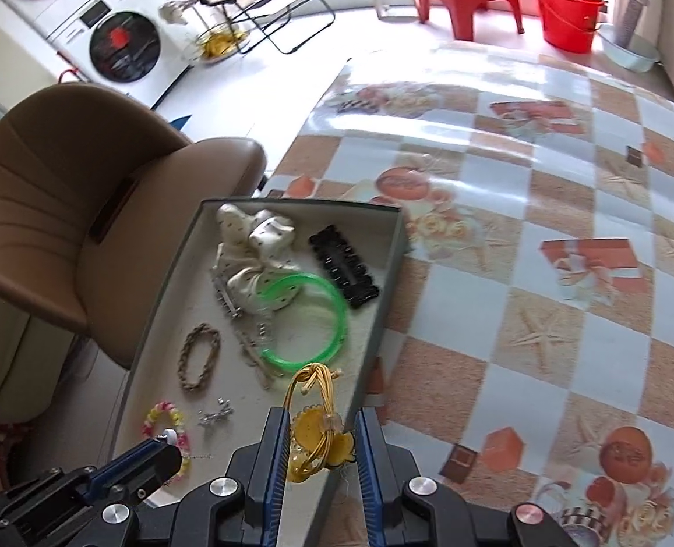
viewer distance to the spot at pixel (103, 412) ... 1019 mm
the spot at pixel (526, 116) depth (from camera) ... 322 mm
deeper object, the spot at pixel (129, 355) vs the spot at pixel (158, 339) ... the spot at pixel (129, 355)
